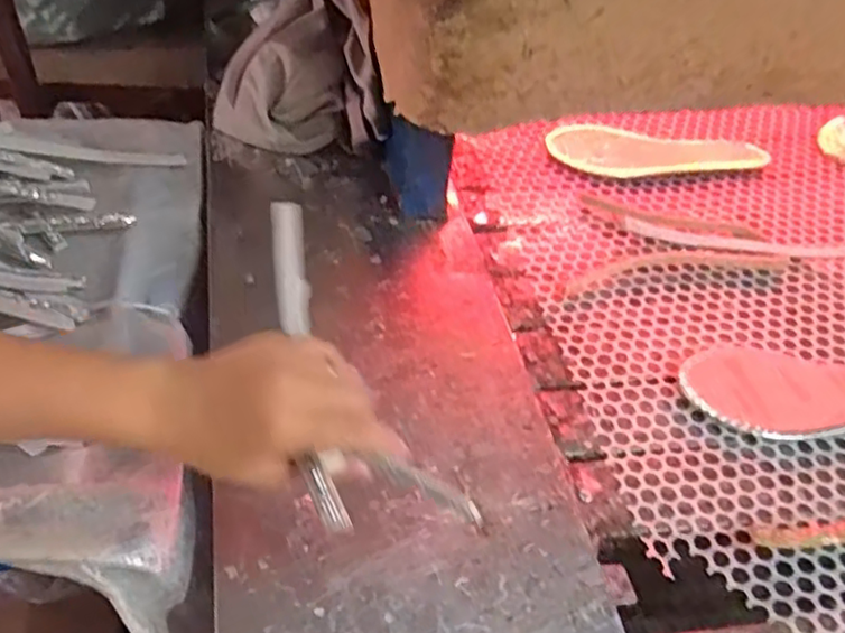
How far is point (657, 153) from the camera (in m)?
0.748
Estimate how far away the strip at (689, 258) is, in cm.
66.1
